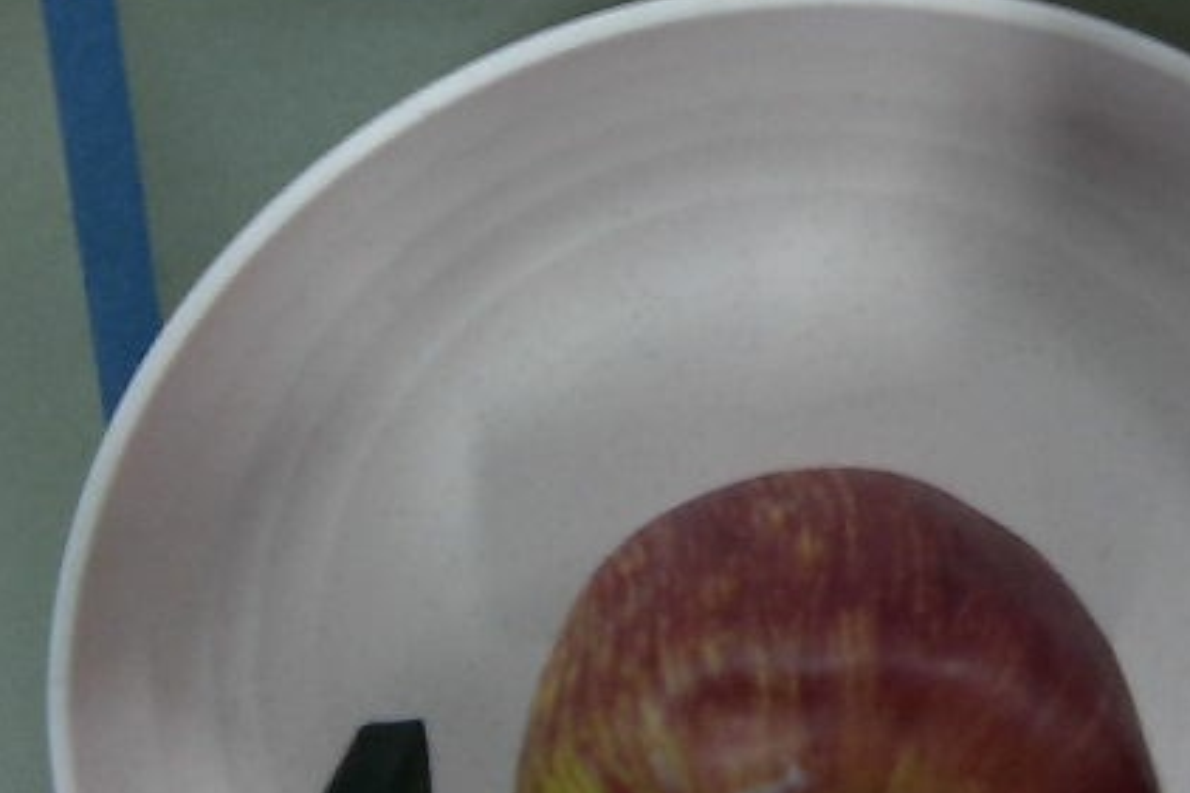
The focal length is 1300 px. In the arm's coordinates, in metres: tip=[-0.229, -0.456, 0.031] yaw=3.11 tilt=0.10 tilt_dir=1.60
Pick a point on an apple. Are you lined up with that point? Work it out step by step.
Apple: pixel (833, 723)
Where the gripper would land: (819, 746)
Gap right in the image ≈ -0.002 m
Gap up in the image ≈ 0.023 m
Image right, in the arm's axes = (cos(yaw), sin(yaw)) = (cos(3.11), sin(3.11)) = (-1.000, 0.032)
Image up, in the arm's axes = (-sin(yaw), cos(yaw)) = (-0.032, -1.000)
Move = gap right * image right + gap up * image up = -0.002 * (-1.000, 0.032) + 0.023 * (-0.032, -1.000) = (0.001, -0.023) m
Goal = tip + move = (-0.229, -0.456) + (0.001, -0.023) = (-0.228, -0.479) m
Distance to move = sqrt(0.001^2 + (-0.023)^2) = 0.023 m
Lined up (within 0.02 m)? 0.023 >= 0.02, so no
